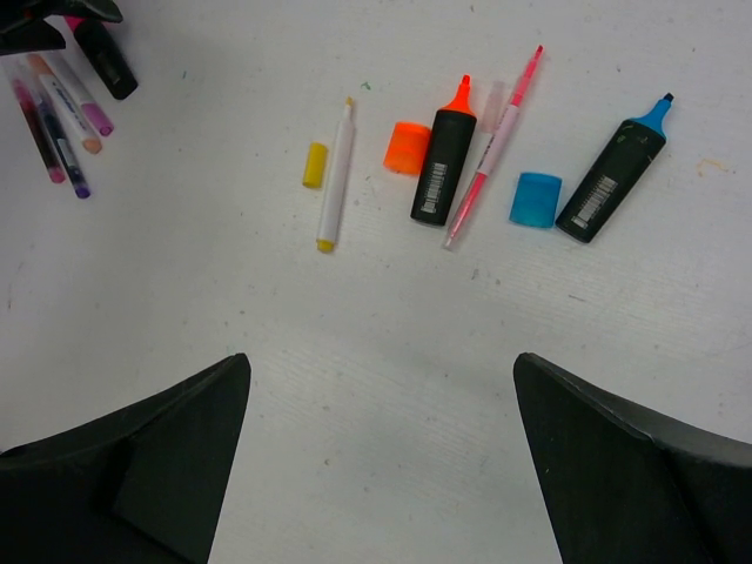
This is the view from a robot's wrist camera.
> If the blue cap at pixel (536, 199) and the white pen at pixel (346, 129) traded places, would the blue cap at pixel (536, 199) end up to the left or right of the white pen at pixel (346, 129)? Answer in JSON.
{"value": "left"}
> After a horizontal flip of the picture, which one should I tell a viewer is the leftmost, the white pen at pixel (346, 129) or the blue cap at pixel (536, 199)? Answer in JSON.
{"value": "the blue cap"}
